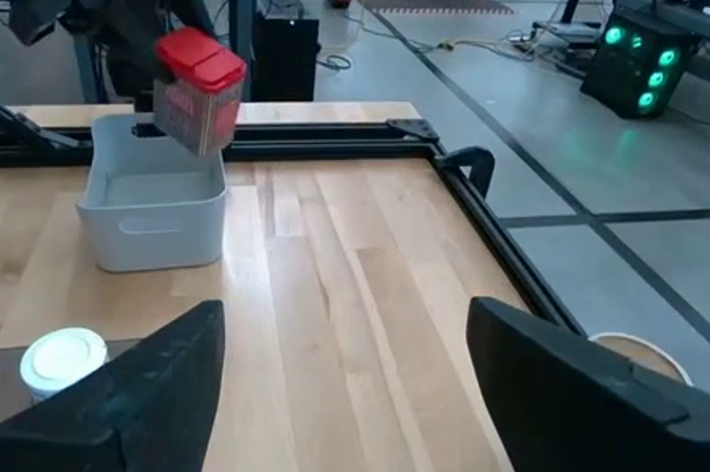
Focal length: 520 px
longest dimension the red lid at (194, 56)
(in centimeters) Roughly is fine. about 7 centimetres
